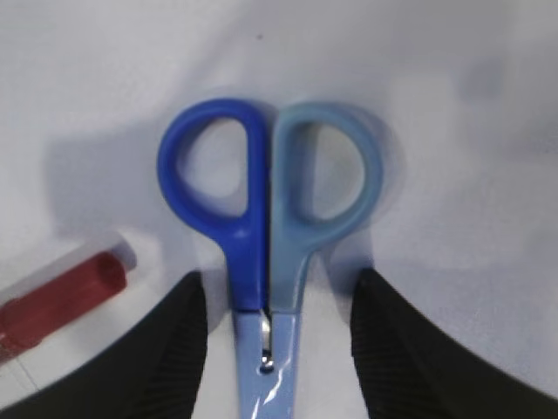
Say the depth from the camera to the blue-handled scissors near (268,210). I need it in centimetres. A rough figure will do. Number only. 11
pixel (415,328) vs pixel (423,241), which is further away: pixel (423,241)
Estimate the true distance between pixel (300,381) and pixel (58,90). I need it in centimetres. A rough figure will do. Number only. 10
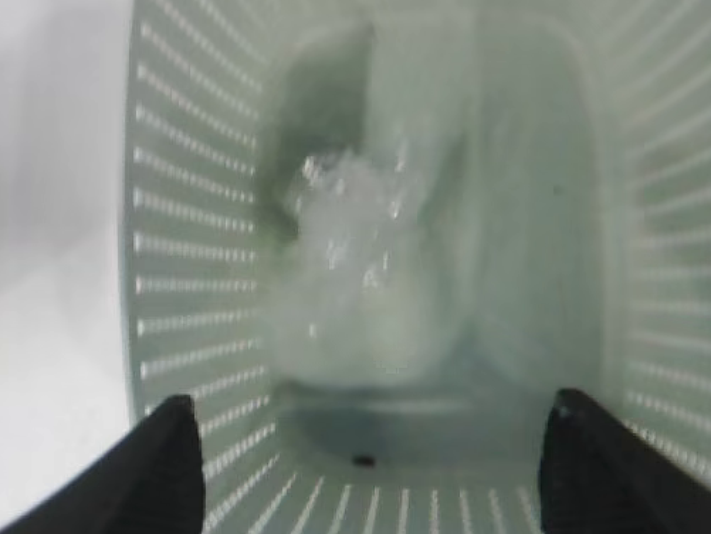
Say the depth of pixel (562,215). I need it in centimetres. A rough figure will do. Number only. 24
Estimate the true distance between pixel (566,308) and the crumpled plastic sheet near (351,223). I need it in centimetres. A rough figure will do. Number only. 8
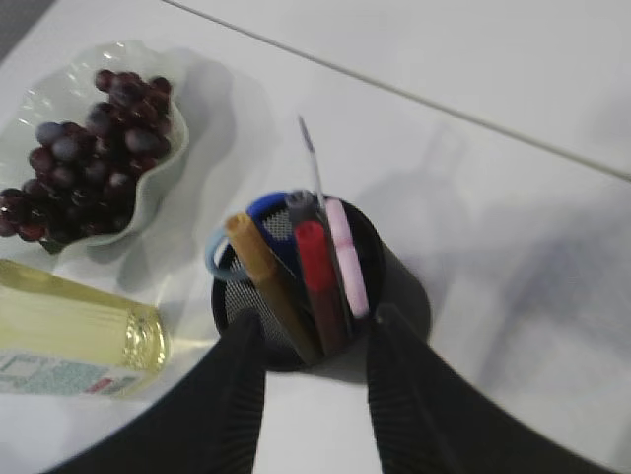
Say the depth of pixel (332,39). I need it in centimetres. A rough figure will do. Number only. 40
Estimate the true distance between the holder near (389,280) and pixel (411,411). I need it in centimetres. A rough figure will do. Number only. 13
